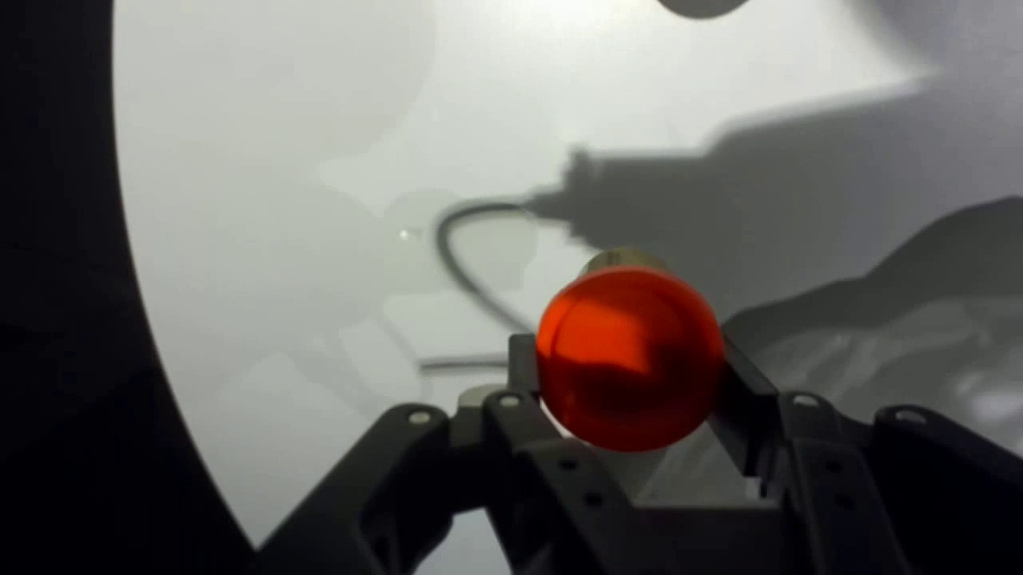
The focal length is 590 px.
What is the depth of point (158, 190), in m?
0.34
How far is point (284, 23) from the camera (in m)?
0.28
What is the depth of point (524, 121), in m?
0.28
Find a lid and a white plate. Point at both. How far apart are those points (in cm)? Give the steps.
Lid: pixel (639, 398), depth ≈ 15.6 cm
White plate: pixel (895, 360), depth ≈ 28.1 cm
Offset across the image ≈ 14.9 cm
Depth offset = 28.1 − 15.6 = 12.5 cm
Distance = √(offset across the image² + depth offset²) = √(14.9² + 12.5²) = 19.4 cm
